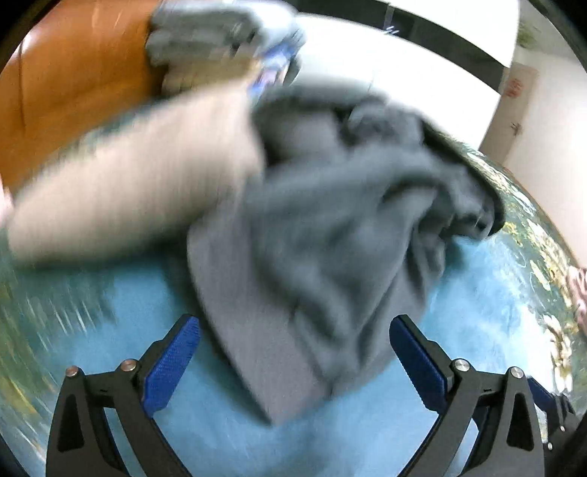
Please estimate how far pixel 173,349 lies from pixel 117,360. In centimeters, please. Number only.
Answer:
11.9
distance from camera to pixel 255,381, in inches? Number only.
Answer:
4.7
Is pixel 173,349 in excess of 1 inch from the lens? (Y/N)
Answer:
Y
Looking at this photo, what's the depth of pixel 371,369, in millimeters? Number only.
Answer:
147
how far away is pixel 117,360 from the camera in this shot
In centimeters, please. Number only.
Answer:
12.6
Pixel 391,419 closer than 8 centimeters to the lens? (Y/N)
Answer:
N
